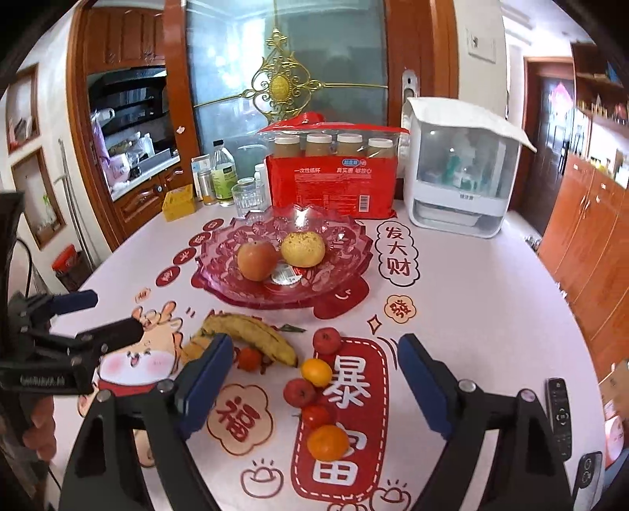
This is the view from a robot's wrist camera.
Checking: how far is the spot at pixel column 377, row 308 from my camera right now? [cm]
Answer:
34.7 centimeters
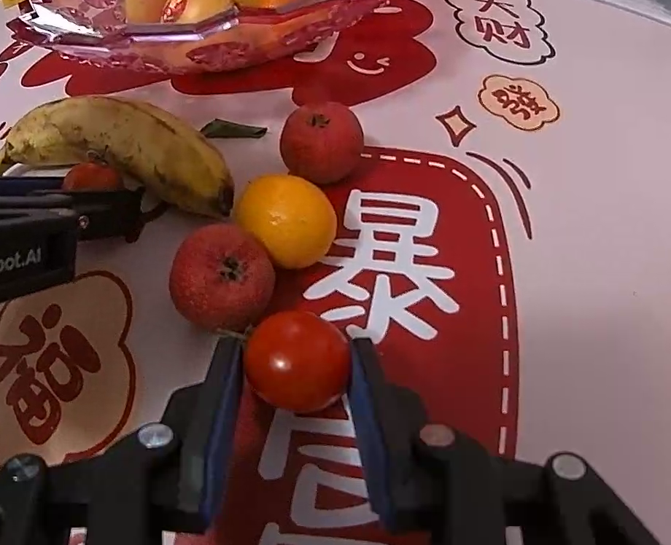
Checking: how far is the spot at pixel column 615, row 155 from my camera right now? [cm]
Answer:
20.3 centimeters
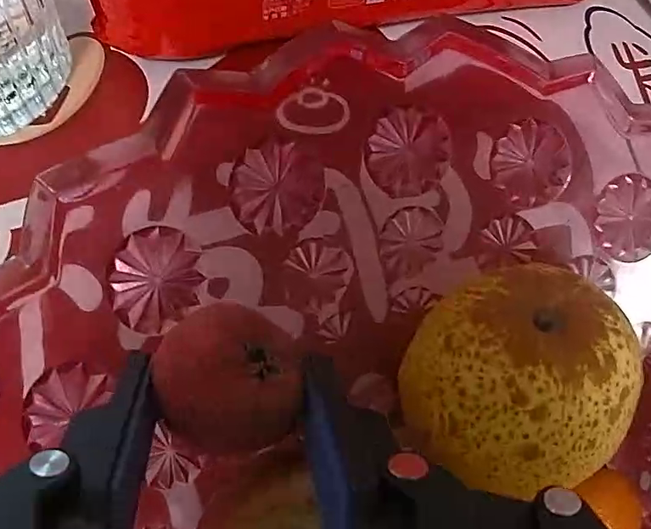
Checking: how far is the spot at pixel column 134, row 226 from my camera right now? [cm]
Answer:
12.7 centimeters
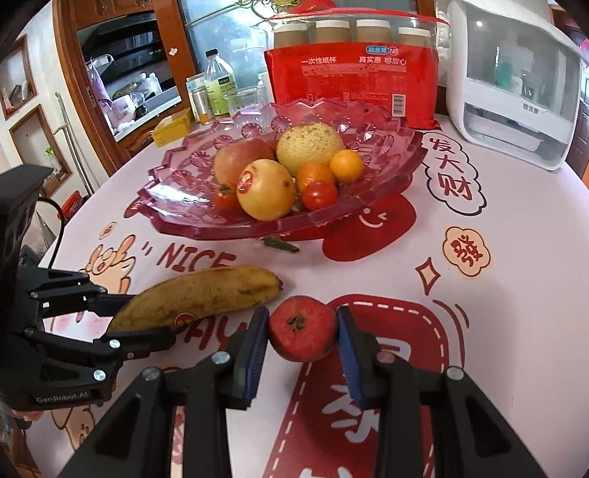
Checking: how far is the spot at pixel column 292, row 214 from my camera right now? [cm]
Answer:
21.0 centimeters
